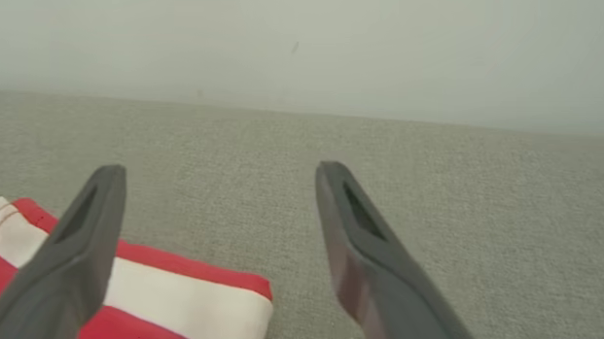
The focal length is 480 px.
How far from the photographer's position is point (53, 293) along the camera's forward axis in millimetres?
72

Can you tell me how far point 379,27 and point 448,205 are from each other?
257mm

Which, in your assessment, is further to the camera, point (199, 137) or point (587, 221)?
point (199, 137)

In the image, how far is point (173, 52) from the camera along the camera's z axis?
545mm

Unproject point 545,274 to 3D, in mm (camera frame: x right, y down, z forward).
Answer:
(122, 53, 258)

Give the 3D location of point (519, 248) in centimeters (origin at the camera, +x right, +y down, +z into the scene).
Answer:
(11.6, 4.2, 27.2)

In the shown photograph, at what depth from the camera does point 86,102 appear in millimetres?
423

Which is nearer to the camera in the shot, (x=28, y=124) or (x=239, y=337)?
(x=239, y=337)

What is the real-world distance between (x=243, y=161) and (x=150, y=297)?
0.166m

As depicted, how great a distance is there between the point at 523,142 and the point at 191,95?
1.203 ft

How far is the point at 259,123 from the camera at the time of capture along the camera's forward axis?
1.274 feet

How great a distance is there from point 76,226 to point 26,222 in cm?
14.4

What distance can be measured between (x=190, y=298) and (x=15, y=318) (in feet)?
0.379

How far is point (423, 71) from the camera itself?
0.514 m

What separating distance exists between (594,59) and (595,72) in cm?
1.3

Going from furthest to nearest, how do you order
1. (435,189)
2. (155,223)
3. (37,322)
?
1. (435,189)
2. (155,223)
3. (37,322)

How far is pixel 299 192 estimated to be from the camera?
1.003 ft

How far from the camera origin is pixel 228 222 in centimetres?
28.0

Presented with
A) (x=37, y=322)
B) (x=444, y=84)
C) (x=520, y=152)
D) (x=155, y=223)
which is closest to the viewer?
(x=37, y=322)

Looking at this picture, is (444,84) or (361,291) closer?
(361,291)

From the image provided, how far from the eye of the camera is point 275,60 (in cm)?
53.3

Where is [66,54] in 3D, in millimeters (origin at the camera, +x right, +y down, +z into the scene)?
(-298, -146, 570)

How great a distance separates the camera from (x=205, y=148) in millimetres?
349
